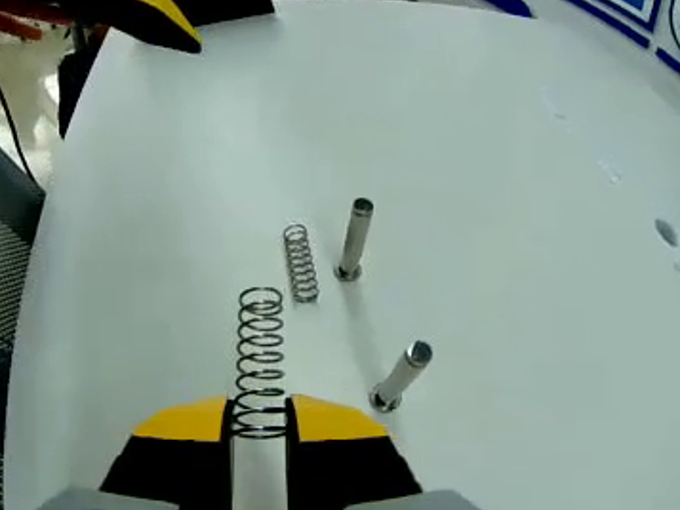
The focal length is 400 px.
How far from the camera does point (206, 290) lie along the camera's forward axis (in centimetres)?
23.5

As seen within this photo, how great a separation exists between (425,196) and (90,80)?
16.37 inches

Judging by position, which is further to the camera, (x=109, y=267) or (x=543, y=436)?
(x=109, y=267)

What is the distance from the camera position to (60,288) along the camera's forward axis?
21.4 centimetres

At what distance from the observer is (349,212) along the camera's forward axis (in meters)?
0.296

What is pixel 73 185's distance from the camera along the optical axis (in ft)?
0.901

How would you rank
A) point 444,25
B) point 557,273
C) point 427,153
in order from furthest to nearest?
point 444,25 → point 427,153 → point 557,273

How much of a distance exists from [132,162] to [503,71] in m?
0.534

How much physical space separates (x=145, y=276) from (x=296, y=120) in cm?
21.2

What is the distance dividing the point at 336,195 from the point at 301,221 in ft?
0.132

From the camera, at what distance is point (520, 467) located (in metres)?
0.190

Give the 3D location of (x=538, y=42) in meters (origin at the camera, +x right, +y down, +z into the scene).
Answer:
(0.454, -0.433, 0.710)

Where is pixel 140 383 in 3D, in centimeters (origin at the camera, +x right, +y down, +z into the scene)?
(-10.4, 7.2, 19.0)

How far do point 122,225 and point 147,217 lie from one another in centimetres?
1.9

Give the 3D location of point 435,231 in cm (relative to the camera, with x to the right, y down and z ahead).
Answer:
(7.2, -1.7, 29.6)

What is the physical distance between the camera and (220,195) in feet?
0.951

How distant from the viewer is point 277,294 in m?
0.236

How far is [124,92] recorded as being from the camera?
0.377m

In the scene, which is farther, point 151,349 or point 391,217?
point 391,217

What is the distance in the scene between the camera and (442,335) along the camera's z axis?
240 mm

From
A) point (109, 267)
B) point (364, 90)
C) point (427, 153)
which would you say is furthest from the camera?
point (364, 90)

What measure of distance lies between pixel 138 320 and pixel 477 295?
0.216 meters
